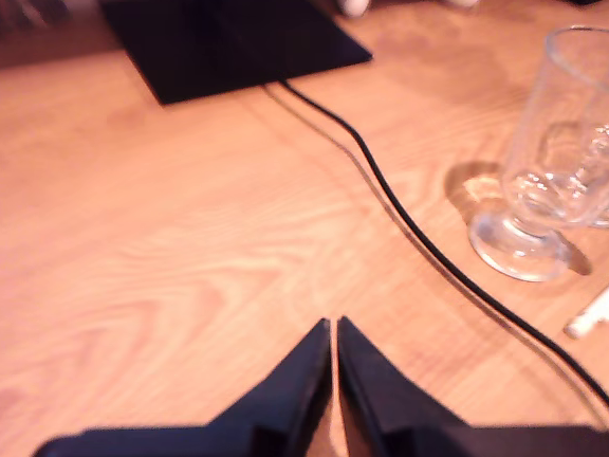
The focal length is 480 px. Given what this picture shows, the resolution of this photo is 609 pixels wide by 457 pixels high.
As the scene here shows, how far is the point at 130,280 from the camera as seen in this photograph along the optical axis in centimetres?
23.6

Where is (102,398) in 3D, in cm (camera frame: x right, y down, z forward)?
(-8.1, 6.8, 19.5)

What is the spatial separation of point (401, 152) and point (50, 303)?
224mm

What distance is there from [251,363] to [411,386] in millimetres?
129

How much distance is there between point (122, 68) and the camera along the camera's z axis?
1.217ft

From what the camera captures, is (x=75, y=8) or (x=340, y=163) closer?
(x=340, y=163)

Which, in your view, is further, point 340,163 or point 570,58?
point 340,163

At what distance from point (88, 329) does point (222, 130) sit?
6.36 inches

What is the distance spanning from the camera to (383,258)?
0.840 feet

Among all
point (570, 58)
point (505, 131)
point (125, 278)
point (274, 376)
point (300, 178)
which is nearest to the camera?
point (274, 376)

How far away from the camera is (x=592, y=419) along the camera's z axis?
0.655ft

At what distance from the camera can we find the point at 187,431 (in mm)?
59

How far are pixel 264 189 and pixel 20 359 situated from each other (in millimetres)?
148

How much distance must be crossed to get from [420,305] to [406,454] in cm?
18.2

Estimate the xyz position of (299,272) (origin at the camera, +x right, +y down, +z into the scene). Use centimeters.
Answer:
(-0.2, 2.3, 24.6)

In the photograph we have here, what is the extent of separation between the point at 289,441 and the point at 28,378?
168 millimetres

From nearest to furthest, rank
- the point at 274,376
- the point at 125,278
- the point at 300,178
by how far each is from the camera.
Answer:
1. the point at 274,376
2. the point at 125,278
3. the point at 300,178

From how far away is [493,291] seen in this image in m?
0.24

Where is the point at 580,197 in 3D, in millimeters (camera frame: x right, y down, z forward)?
(121, -14, 206)

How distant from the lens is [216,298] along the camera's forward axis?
0.23 m

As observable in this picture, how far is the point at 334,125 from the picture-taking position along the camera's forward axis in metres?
0.34

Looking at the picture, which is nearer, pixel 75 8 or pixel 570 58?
pixel 570 58

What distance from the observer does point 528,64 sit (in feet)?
1.40
